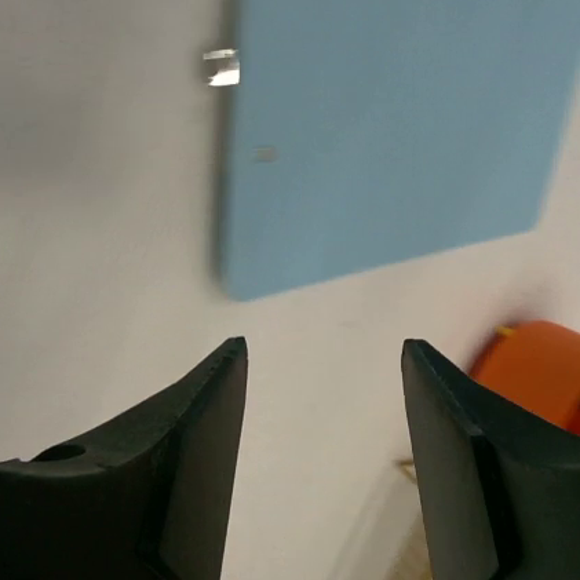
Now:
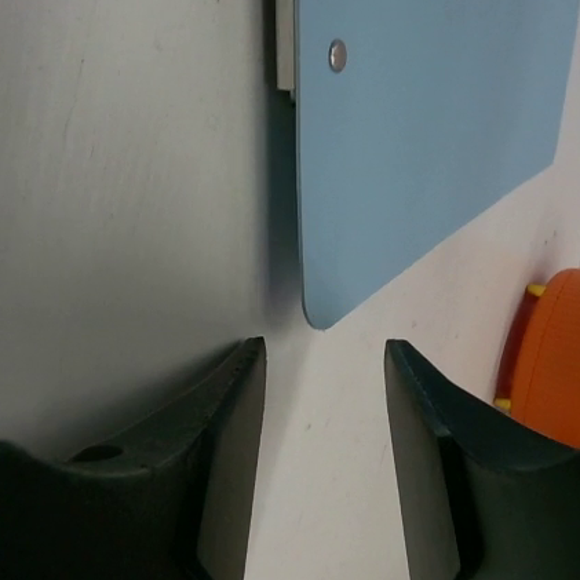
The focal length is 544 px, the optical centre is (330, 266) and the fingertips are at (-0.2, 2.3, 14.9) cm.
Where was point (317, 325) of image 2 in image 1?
[227, 300]
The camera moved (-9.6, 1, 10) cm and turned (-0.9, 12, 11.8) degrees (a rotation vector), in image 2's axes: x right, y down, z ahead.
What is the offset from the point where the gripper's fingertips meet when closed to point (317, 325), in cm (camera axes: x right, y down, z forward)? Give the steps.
Same point in image 1: (227, 300)
Lens distortion: small
With the camera's turn undone = (227, 300) rotated by (0.9, -12, -11.8) degrees = (112, 327)
Parallax in x = 112 - 317 = -205 px
Pixels from centre = 112 - 330 = -218 px
Depth = (focal length * move right - pixels from centre * move ahead) / parallax = (544 * (-9.6) - (-218) * 10) / (-205) = (-5222.4 - (-2180)) / (-205) = -3042.4 / (-205) = 14.8 cm
Right of the camera = (x - centre x) * depth / focal length = (317 - 330) * 14.8 / 544 = -0.4 cm
Down from the camera = (y - centre y) * depth / focal length = (325 - 266) * 14.8 / 544 = 1.6 cm
Offset = (right, down, depth) - fingertips = (-0.4, 1.6, 14.8) - (-0.2, 2.3, 14.9) = (-0.2, -0.7, -0.1) cm
Between the fingers? yes
